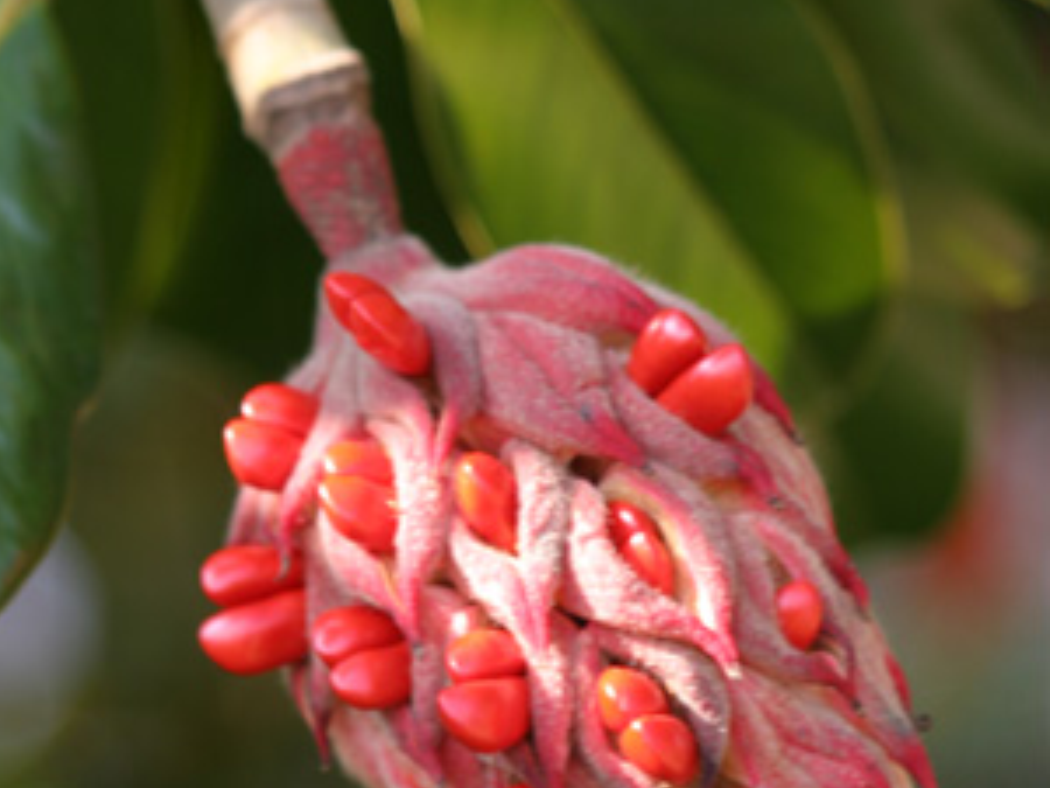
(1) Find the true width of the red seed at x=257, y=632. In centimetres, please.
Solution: 0.7 centimeters.
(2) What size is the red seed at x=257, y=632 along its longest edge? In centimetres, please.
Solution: 1.1 centimeters.
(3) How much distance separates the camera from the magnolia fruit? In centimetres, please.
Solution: 31.6 centimeters.
